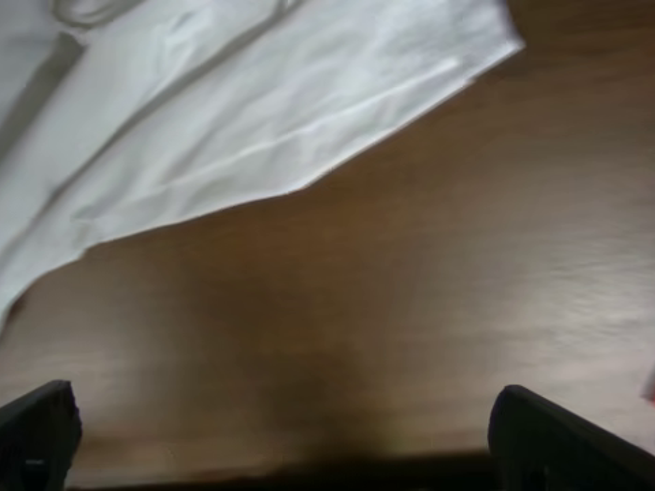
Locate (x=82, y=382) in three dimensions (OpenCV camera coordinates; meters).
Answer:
(-0.236, 0.132, 0.404)

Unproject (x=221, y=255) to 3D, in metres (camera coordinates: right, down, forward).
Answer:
(-0.087, 0.008, 0.357)

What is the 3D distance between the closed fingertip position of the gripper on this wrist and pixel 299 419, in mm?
328

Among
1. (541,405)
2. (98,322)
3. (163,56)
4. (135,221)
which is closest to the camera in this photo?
(541,405)

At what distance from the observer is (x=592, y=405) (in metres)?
0.37

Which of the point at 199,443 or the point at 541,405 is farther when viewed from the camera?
the point at 199,443

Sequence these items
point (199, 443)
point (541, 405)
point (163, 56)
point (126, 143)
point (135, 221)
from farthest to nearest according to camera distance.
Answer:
point (199, 443) > point (135, 221) > point (126, 143) > point (163, 56) > point (541, 405)

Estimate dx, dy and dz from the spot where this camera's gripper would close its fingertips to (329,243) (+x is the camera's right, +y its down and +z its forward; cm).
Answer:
(1.0, -3.6, 25.3)

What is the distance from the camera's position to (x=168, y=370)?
0.39m

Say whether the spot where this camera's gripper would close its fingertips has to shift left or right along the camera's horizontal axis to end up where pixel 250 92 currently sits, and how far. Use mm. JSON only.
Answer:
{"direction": "left", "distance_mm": 47}

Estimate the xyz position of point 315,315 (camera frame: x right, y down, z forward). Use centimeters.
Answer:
(-1.0, 5.8, 36.7)

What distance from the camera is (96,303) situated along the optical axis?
0.38 meters

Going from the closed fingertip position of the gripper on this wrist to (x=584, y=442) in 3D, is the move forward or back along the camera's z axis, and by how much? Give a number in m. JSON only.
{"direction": "back", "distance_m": 0.022}

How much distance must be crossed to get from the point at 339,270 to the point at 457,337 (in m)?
0.11

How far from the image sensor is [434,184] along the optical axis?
0.33m

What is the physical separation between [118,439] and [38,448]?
411 mm

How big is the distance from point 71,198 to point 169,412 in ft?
0.71

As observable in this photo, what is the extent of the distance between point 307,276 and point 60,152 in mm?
216

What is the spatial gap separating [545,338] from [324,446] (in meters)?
0.21

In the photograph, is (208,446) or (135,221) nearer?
(135,221)

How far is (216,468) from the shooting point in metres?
0.42

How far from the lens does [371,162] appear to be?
32.8 cm

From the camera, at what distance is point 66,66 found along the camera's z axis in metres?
0.32

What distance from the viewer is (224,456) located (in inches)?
16.40

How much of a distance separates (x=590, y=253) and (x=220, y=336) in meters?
0.29

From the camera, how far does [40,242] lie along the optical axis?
13.95 inches

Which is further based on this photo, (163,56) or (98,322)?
(98,322)
